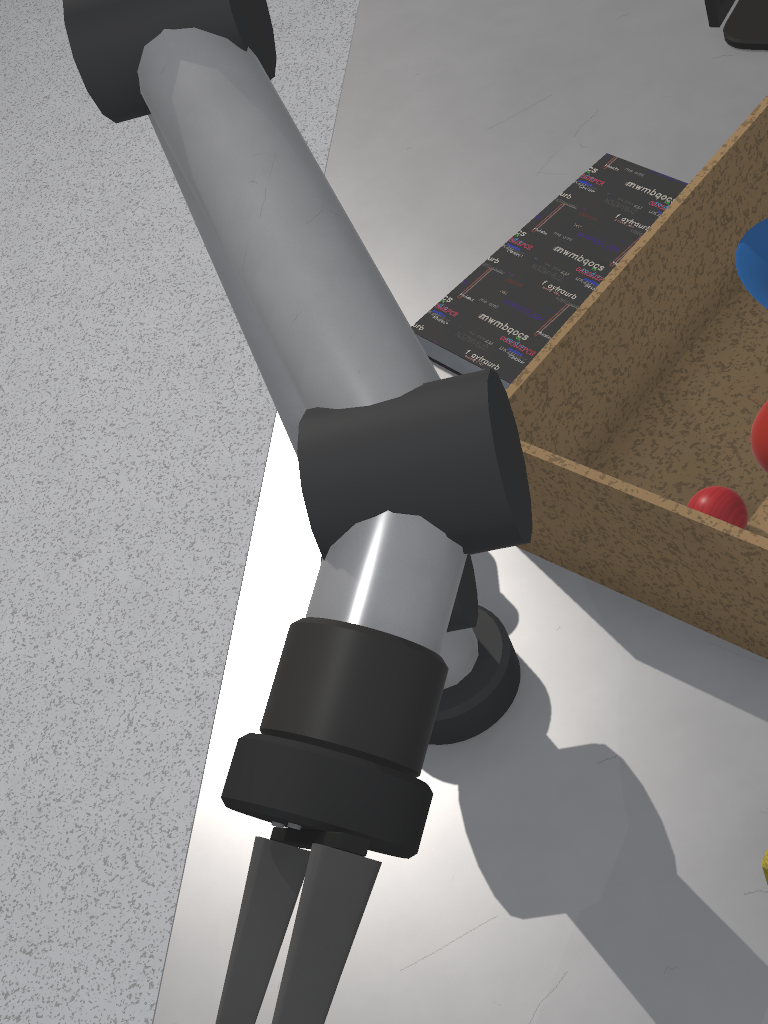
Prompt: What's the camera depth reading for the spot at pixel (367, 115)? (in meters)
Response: 1.53 m

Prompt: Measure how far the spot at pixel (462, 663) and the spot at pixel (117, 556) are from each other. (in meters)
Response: 1.31 m

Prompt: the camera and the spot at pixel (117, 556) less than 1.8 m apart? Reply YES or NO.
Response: NO

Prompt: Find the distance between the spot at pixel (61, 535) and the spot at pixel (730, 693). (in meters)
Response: 1.48 m

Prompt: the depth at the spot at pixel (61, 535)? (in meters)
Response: 2.33 m

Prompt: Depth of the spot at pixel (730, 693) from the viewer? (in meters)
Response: 1.01 m

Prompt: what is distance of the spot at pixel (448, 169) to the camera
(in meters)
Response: 1.44 m

